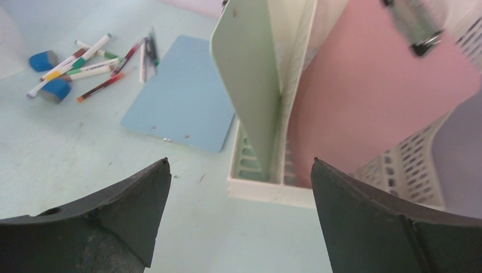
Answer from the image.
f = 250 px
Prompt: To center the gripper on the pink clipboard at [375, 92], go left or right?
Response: Right

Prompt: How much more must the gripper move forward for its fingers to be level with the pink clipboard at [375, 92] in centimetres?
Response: 14.4cm

